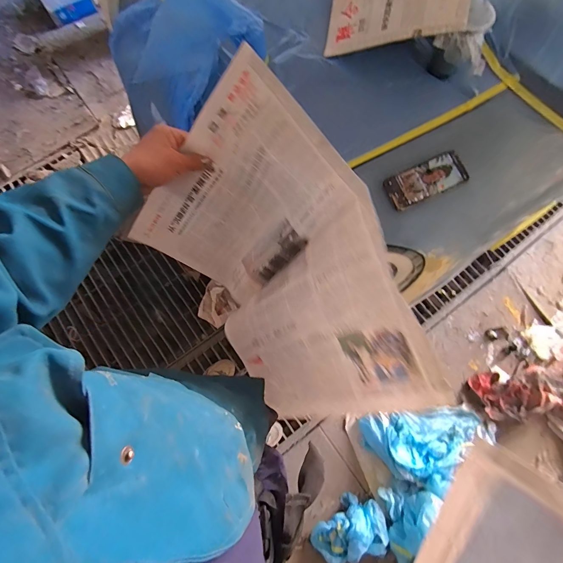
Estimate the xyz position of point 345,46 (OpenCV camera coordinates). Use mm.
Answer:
(137, -499, 682)

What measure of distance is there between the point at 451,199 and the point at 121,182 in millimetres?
616

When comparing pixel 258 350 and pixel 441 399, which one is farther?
pixel 258 350

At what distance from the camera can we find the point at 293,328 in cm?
50.1

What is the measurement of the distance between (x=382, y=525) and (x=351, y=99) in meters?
1.439

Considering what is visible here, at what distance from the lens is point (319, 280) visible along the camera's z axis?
451 millimetres

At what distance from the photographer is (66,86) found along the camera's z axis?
6.001 ft

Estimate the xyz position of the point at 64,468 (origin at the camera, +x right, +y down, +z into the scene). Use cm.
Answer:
(-11.4, 9.9, 16.9)

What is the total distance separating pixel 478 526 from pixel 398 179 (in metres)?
0.581

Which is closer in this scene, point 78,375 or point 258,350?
point 78,375

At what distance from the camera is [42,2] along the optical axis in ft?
6.041

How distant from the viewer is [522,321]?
5.180 ft

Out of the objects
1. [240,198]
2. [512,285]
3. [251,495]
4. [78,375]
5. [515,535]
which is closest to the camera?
[78,375]

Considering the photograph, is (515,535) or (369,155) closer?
(515,535)

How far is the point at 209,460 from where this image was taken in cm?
25.3

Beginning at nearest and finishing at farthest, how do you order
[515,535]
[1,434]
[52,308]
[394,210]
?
[1,434]
[515,535]
[52,308]
[394,210]

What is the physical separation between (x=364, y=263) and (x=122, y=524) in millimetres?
332

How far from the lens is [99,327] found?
5.169ft

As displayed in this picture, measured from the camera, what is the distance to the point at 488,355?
1524 mm

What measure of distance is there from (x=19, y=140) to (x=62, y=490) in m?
2.262

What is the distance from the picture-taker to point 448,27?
59.0 centimetres

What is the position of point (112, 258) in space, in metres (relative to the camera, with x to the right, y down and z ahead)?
(-0.832, -0.112, 1.581)

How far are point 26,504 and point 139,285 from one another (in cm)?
157.7
